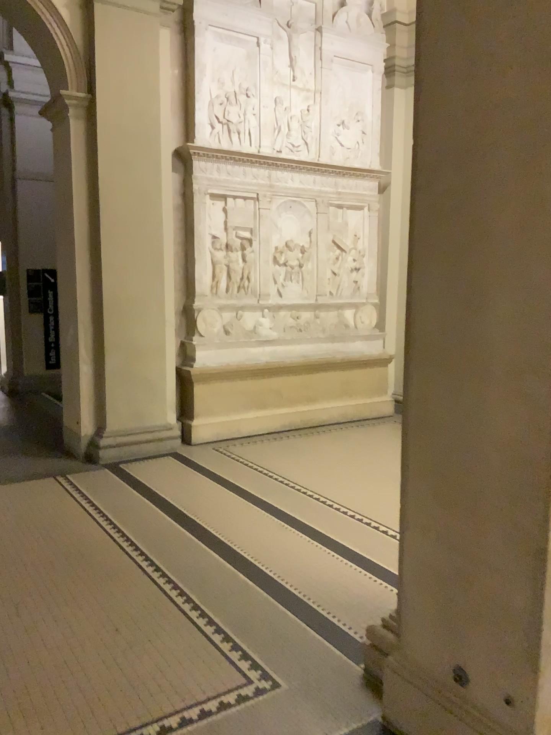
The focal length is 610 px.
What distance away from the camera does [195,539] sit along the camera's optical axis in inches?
148

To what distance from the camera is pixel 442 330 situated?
1964 millimetres

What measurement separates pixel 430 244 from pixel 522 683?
53.2 inches

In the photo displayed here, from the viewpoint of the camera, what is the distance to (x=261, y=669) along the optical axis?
2512 mm

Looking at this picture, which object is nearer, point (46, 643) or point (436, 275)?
point (436, 275)

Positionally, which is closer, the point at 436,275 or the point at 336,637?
the point at 436,275

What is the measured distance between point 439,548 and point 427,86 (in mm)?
1496

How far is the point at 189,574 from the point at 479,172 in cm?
252

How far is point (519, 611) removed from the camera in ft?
5.84

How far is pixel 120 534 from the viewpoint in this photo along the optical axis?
3.82 metres

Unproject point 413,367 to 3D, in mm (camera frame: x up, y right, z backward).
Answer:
(-27, 470, -2072)

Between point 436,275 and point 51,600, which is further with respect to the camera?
point 51,600

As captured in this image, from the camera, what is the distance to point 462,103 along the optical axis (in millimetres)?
1837

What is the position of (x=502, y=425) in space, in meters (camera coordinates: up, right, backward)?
(-0.19, 0.66, -1.79)

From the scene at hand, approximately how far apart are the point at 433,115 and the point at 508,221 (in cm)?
47

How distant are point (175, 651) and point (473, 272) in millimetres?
1983

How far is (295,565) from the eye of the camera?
343 cm

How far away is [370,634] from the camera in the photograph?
2473mm

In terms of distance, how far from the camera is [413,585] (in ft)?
6.98

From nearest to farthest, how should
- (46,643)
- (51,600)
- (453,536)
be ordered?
(453,536), (46,643), (51,600)

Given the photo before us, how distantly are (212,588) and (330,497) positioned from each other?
1591 millimetres

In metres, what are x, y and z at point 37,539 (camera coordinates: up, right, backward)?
(-1.10, -1.44, -3.74)

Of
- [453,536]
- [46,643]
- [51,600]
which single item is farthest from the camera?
[51,600]
